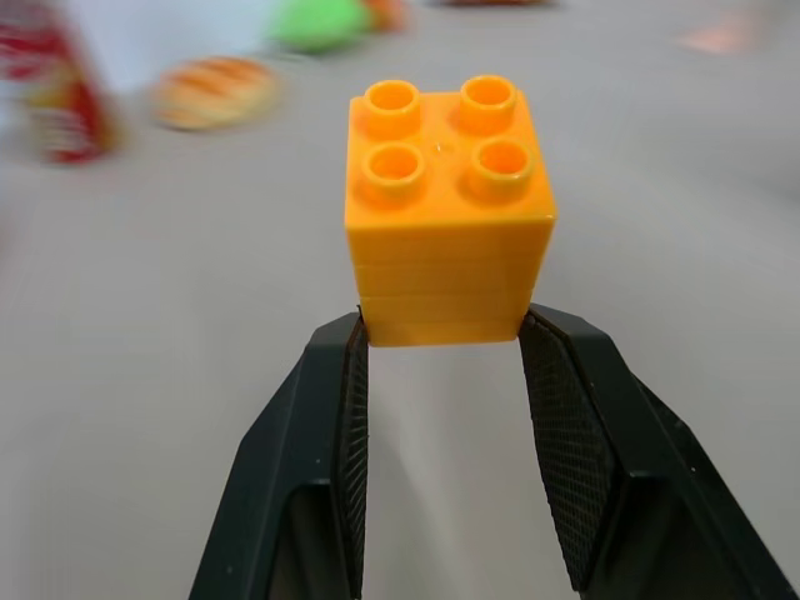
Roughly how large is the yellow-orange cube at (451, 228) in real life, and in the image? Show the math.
Real span ~ 4.9 cm
Edges: (443, 93), (458, 341)
Apparent span = sqrt((458 - 443)**2 + (341 - 93)**2) = 248 px
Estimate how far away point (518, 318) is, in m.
0.096
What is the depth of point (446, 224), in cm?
7.8
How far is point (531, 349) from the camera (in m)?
0.094
